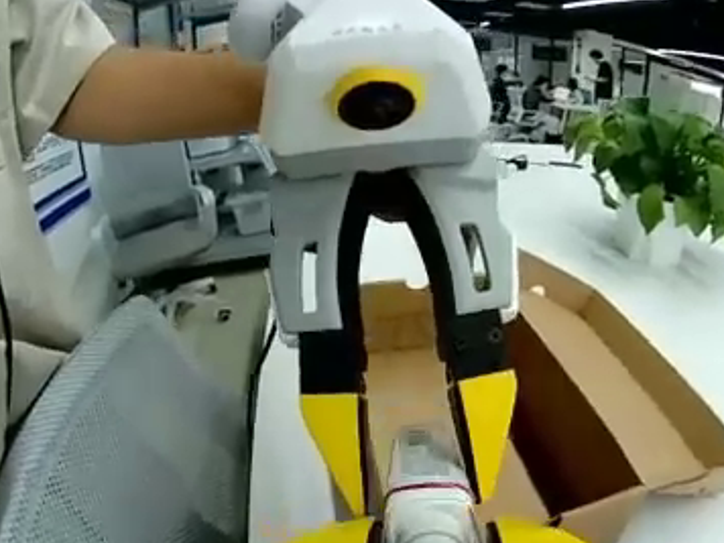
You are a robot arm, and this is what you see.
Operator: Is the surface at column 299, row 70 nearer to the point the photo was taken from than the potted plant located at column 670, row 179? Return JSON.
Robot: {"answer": true}
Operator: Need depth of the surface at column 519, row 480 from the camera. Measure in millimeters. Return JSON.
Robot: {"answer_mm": 297}
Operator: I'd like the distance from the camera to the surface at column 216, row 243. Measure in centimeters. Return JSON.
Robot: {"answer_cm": 240.3}
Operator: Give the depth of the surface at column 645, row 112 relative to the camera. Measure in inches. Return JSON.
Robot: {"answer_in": 21.0}
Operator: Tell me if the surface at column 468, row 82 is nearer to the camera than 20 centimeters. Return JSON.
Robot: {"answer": true}
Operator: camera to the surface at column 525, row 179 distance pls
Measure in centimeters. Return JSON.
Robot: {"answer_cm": 114.5}
